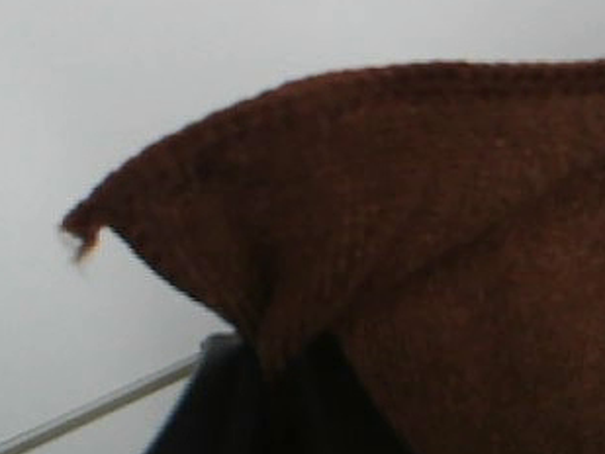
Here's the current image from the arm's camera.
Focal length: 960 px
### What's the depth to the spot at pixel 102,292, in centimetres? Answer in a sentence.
The z-distance from the camera to the spot at pixel 102,292 is 25.1 cm.

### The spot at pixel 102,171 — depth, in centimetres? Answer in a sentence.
Looking through the camera, the spot at pixel 102,171 is about 27.1 cm away.

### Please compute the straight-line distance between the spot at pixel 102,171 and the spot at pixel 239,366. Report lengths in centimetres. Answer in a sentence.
In the real scene, the spot at pixel 102,171 and the spot at pixel 239,366 are separated by 17.4 cm, point to point.

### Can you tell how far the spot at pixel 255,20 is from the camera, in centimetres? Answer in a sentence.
The range from the camera to the spot at pixel 255,20 is 29.7 cm.

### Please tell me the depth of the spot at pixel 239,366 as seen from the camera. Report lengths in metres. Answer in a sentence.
The spot at pixel 239,366 is at a depth of 0.107 m.

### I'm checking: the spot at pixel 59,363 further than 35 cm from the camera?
no

